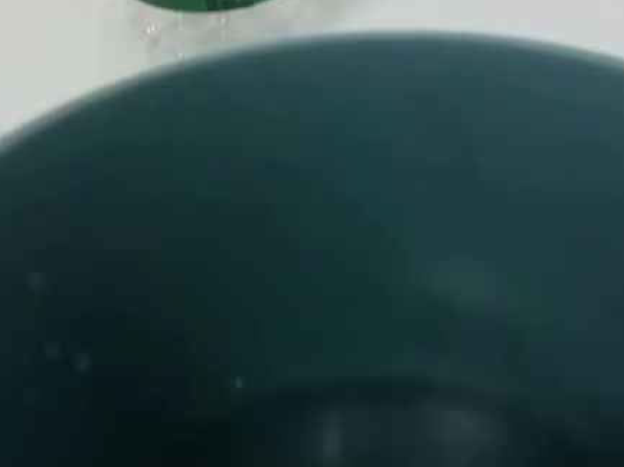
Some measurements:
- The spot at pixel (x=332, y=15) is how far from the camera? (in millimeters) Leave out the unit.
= 330
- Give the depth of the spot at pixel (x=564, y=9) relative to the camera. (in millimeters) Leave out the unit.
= 334
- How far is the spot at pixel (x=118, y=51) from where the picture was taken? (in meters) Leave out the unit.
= 0.311
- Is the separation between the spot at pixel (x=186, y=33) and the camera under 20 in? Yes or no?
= yes
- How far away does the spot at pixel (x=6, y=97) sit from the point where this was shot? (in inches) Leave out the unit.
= 11.2
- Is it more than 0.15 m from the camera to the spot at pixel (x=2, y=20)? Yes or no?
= yes
